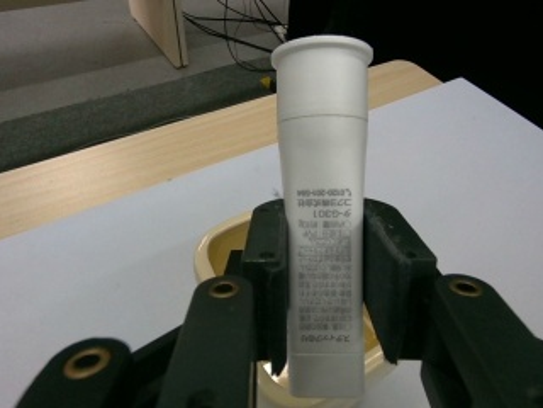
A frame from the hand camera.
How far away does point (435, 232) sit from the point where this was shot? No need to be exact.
31 centimetres
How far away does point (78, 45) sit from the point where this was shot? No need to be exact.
183 centimetres
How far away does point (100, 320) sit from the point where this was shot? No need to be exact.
25 centimetres
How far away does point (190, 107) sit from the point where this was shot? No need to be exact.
157 centimetres
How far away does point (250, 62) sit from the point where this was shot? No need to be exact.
184 centimetres
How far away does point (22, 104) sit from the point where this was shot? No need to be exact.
150 centimetres
